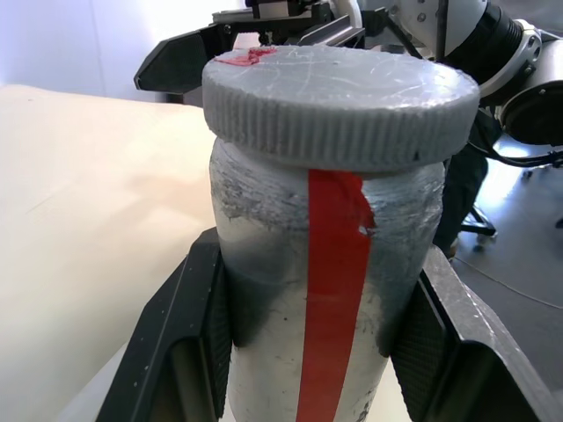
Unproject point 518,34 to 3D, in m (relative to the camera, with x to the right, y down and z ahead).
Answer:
(0.166, -0.125, 0.240)

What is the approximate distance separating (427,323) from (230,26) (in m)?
0.170

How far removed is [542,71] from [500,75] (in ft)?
0.091

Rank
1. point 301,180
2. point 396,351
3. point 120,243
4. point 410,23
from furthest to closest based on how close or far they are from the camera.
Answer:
1. point 120,243
2. point 410,23
3. point 396,351
4. point 301,180

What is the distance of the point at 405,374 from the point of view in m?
0.073

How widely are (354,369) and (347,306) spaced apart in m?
0.021

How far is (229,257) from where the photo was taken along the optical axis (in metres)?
0.067

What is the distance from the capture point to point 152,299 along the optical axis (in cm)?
6.5

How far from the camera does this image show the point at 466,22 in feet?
0.756

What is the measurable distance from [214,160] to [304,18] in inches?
4.84

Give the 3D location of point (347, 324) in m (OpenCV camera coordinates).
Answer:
(0.012, 0.021, 0.065)

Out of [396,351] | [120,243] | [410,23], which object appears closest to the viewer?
[396,351]

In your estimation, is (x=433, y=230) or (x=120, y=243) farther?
(x=120, y=243)

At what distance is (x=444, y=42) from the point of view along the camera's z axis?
0.778 feet

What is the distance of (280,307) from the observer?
0.064 meters

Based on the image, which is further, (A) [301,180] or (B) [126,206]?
(B) [126,206]

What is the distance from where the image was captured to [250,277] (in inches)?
2.53

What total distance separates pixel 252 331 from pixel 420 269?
0.036m

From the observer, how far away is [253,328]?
0.232ft

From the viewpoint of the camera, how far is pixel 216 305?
6.5 cm

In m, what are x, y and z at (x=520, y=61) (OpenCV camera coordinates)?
(0.170, -0.108, 0.243)

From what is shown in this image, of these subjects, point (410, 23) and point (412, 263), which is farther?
point (410, 23)
